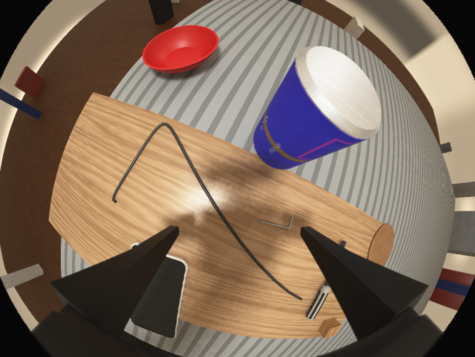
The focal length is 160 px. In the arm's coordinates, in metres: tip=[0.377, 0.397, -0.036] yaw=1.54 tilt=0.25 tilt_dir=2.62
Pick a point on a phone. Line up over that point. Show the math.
Phone: at (162, 297)
Where the gripper would land: (233, 219)
Gap right in the image ≈ -0.088 m
Gap up in the image ≈ -0.104 m
Image right, in the arm's axes = (cos(yaw), sin(yaw)) = (cos(1.54), sin(1.54)) = (0.031, 1.000)
Image up, in the arm's axes = (-sin(yaw), cos(yaw)) = (-1.000, 0.031)
Move = gap right × image right + gap up × image up = -0.088 × (0.031, 1.000) + (-0.104) × (-1.000, 0.031) = (0.101, -0.091) m
Target = tip + move = (0.377, 0.397) + (0.101, -0.091) = (0.478, 0.306) m
Distance to move = √(0.101² + (-0.091)²) = 0.136 m
Lined up before the move (within 0.02 m)? 0.136 ≥ 0.02, so no
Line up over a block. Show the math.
Block: at (329, 327)
Where the gripper would land: (233, 219)
Gap right in the image ≈ 0.152 m
Gap up in the image ≈ -0.196 m
Image right, in the arm's axes = (cos(yaw), sin(yaw)) = (cos(1.54), sin(1.54)) = (0.031, 1.000)
Image up, in the arm's axes = (-sin(yaw), cos(yaw)) = (-1.000, 0.031)
Move = gap right × image right + gap up × image up = 0.152 × (0.031, 1.000) + (-0.196) × (-1.000, 0.031) = (0.201, 0.146) m
Target = tip + move = (0.377, 0.397) + (0.201, 0.146) = (0.578, 0.543) m
Distance to move = √(0.201² + 0.146²) = 0.248 m
Lined up before the move (within 0.02 m)? 0.248 ≥ 0.02, so no
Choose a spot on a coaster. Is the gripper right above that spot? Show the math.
Coaster: at (381, 245)
Where the gripper would land: (233, 219)
Gap right in the image ≈ 0.267 m
Gap up in the image ≈ -0.073 m
Image right, in the arm's axes = (cos(yaw), sin(yaw)) = (cos(1.54), sin(1.54)) = (0.031, 1.000)
Image up, in the arm's axes = (-sin(yaw), cos(yaw)) = (-1.000, 0.031)
Move = gap right × image right + gap up × image up = 0.267 × (0.031, 1.000) + (-0.073) × (-1.000, 0.031) = (0.081, 0.265) m
Target = tip + move = (0.377, 0.397) + (0.081, 0.265) = (0.458, 0.662) m
Distance to move = √(0.081² + 0.265²) = 0.277 m
Lined up (within 0.02 m)? 0.277 ≥ 0.02, so no
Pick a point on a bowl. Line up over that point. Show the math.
Bowl: at (180, 48)
Where the gripper would land: (233, 219)
Gap right in the image ≈ -0.086 m
Gap up in the image ≈ 0.245 m
Image right, in the arm's axes = (cos(yaw), sin(yaw)) = (cos(1.54), sin(1.54)) = (0.031, 1.000)
Image up, in the arm's axes = (-sin(yaw), cos(yaw)) = (-1.000, 0.031)
Move = gap right × image right + gap up × image up = -0.086 × (0.031, 1.000) + 0.245 × (-1.000, 0.031) = (-0.248, -0.078) m
Target = tip + move = (0.377, 0.397) + (-0.248, -0.078) = (0.129, 0.319) m
Distance to move = √((-0.248)² + (-0.078)²) = 0.260 m
Lined up before the move (within 0.02 m)? 0.260 ≥ 0.02, so no
